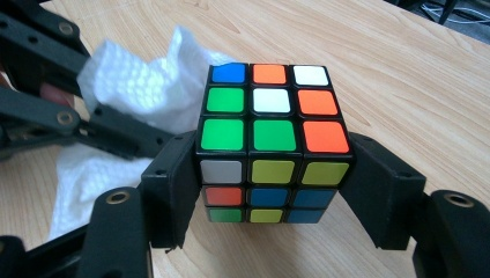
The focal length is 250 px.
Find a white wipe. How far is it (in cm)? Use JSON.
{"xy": [154, 90], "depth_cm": 10.9}
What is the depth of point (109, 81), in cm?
10.1
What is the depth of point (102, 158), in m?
0.11
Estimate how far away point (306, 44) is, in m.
0.27
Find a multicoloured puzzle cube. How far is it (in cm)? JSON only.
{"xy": [274, 153], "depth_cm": 7.5}
